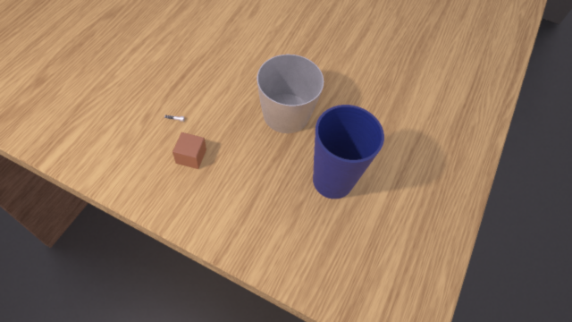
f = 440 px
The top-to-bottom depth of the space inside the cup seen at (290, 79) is 7.0 cm.
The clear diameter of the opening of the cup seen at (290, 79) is 8.3 cm.
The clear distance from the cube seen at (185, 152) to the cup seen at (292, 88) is 8.6 cm.
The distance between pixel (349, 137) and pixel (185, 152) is 20.3 cm.
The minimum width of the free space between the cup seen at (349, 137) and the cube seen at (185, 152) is 14.2 cm.
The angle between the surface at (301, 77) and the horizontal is 83°.
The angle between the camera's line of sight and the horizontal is 59°.
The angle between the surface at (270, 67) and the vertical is 6°.
